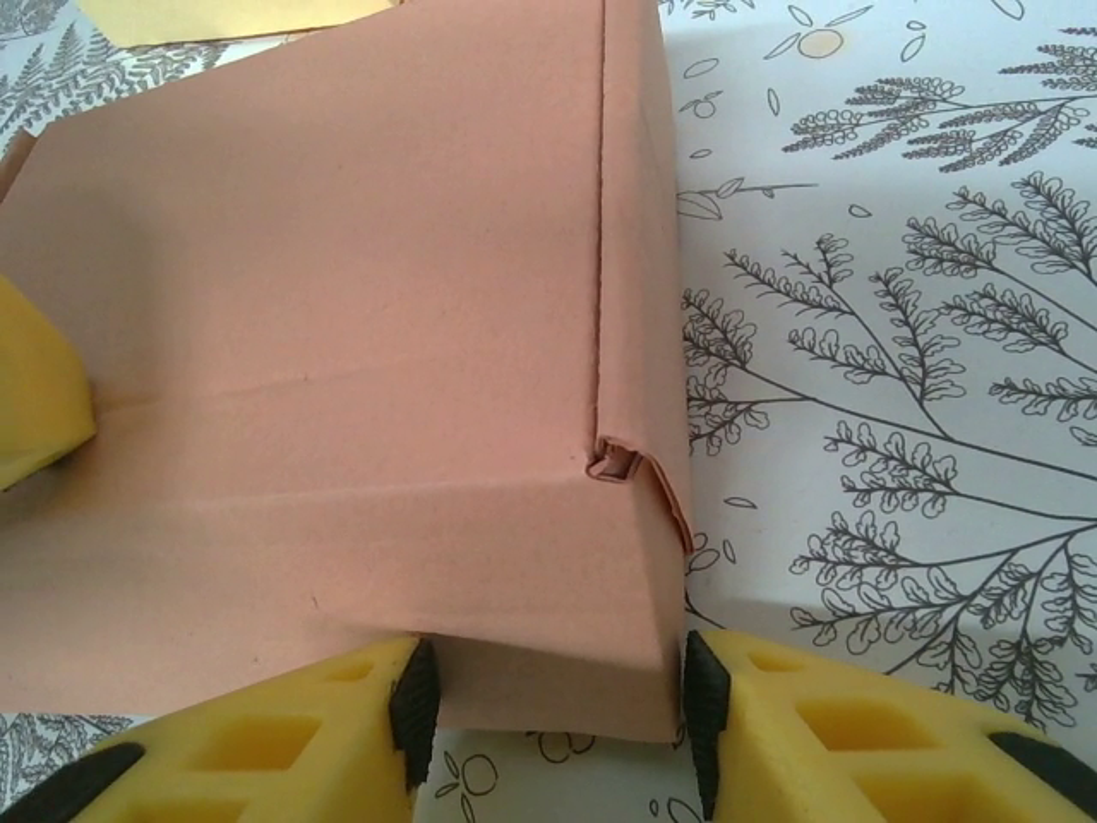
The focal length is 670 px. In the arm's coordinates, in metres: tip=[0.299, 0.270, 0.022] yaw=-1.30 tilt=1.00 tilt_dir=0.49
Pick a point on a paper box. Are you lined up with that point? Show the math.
Paper box: at (355, 270)
Going straight down, the gripper lands at: (562, 666)
Gap right in the picture ≈ -0.021 m
Gap up in the picture ≈ 0.052 m
Picture right, in the arm's axes = (cos(yaw), sin(yaw)) = (cos(-1.30), sin(-1.30)) = (0.267, -0.964)
Picture up, in the arm's axes = (-sin(yaw), cos(yaw)) = (0.964, 0.267)
Move = gap right × picture right + gap up × picture up = -0.021 × (0.267, -0.964) + 0.052 × (0.964, 0.267) = (0.045, 0.034) m
New position = tip + move = (0.299, 0.270) + (0.045, 0.034) = (0.344, 0.304) m
Distance to move = √(0.045² + 0.034²) = 0.056 m
Lined up (within 0.02 m)? 0.056 ≥ 0.02, so no
